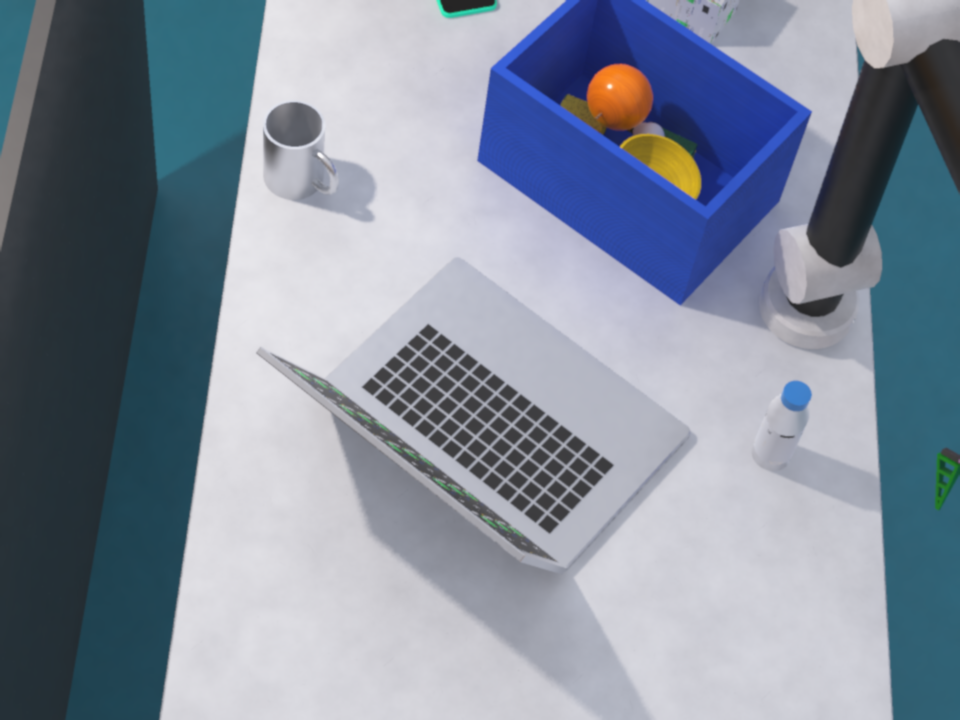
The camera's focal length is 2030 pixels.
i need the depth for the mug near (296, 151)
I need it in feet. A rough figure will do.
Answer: The mug near (296, 151) sits 7 feet from the camera.
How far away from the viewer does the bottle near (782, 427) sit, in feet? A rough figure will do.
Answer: Along the camera's viewing axis, the bottle near (782, 427) is 7 feet out.
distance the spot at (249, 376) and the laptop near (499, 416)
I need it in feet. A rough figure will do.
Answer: Measured point to point, the spot at (249, 376) and the laptop near (499, 416) are 1 foot apart.
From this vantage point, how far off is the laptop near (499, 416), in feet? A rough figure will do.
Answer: The camera's distance to the laptop near (499, 416) comes out to 7 feet.
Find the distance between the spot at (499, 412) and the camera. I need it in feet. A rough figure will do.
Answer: The spot at (499, 412) has a depth from the camera of 7 feet.
